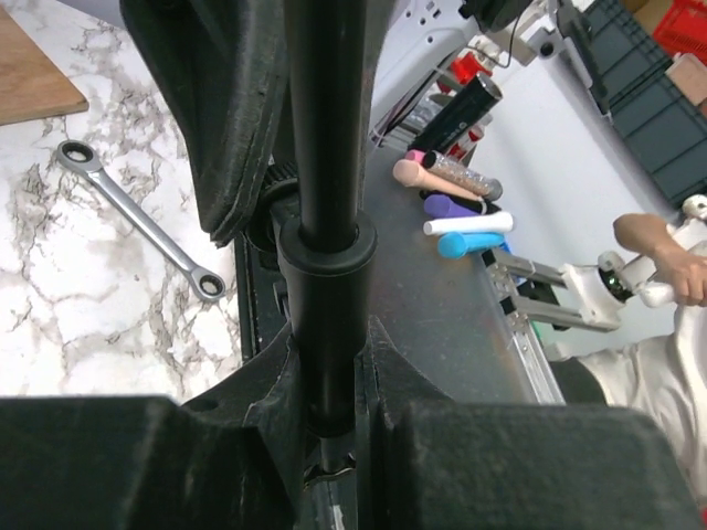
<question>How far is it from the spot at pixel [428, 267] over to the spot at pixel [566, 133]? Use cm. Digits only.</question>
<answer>189</answer>
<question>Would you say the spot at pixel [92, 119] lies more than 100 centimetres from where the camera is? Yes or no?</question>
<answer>no</answer>
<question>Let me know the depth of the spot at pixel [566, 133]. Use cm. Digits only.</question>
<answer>221</answer>
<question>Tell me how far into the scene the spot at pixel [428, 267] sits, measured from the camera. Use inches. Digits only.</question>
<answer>29</answer>
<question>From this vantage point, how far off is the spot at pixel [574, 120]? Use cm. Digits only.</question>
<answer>219</answer>
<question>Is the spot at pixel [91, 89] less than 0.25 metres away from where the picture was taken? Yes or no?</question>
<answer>no</answer>
